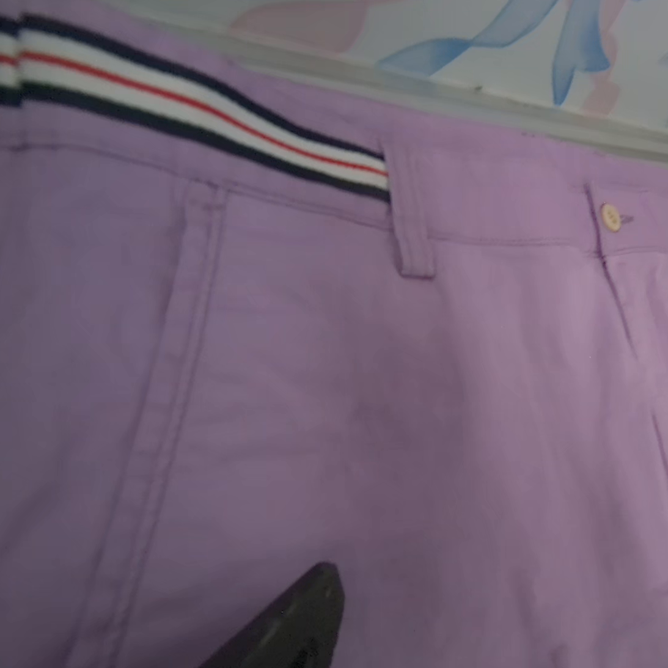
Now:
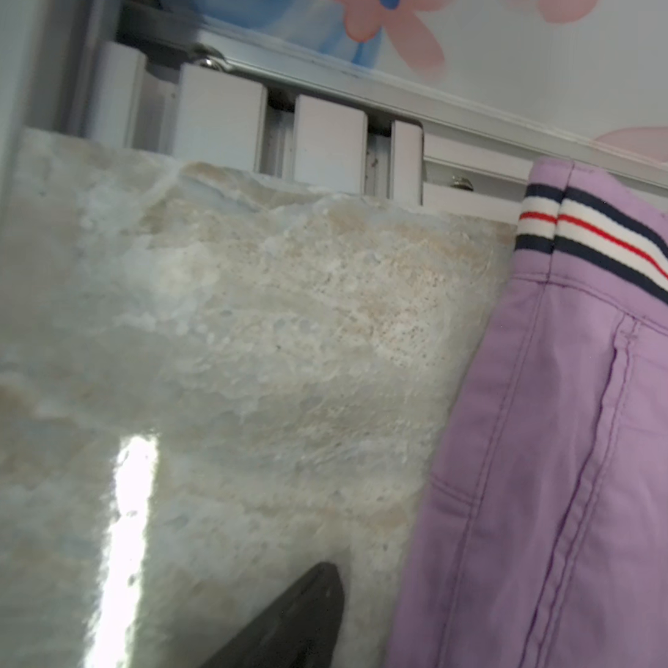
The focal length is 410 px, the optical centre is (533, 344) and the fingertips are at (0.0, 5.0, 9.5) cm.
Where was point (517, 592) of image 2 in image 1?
[55, 543]
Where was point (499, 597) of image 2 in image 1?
[16, 556]
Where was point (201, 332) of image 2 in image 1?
out of view
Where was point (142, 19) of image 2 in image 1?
out of view
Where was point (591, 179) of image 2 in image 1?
[69, 5]
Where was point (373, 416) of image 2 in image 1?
out of view
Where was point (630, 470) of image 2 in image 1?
[240, 356]
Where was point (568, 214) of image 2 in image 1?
[33, 51]
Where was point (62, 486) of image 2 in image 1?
out of view
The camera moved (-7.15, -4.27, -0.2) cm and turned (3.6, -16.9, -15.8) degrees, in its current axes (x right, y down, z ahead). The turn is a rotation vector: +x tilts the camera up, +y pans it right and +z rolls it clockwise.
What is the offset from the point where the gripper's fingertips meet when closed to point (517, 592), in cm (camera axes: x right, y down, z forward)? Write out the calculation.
Match in image 1: (55, 543)
Lens distortion: small
With the camera's turn undone = (55, 543) rotated by (-3.6, 16.9, 15.8) degrees = (238, 428)
Parallax in x = 238 − 517 = -279 px
Pixels from centre = 238 − 533 = -295 px
Depth = (focal length × move right − pixels from centre × move ahead) / parallax = (410 × (-7.15) − (-295) × (-0.2)) / (-279) = (-2931.5 − 59) / (-279) = -2990.5 / (-279) = 10.7 cm
Right of the camera ≈ -0.4 cm
Down from the camera ≈ 6.0 cm
Offset = (right, down, depth) − fingertips = (-0.4, 6.0, 10.7) − (0.0, 5.0, 9.5) = (-0.4, 1.0, 1.2) cm
Is that point where the fingertips would close? maybe
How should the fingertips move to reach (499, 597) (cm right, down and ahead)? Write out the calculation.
Match in image 1: (16, 556)
Lens distortion: small
With the camera's turn undone = (16, 556) rotated by (-3.6, 16.9, 15.8) degrees = (214, 428)
Parallax in x = 214 − 499 = -285 px
Pixels from centre = 214 − 533 = -319 px
Depth = (focal length × move right − pixels from centre × move ahead) / parallax = (410 × (-7.15) − (-319) × (-0.2)) / (-285) = (-2931.5 − 63.8) / (-285) = -2995.3 / (-285) = 10.5 cm
Right of the camera ≈ -0.9 cm
Down from the camera ≈ 6.1 cm
Offset = (right, down, depth) − fingertips = (-0.9, 6.1, 10.5) − (0.0, 5.0, 9.5) = (-0.9, 1.1, 1.0) cm
Is that point where the fingertips would close? maybe
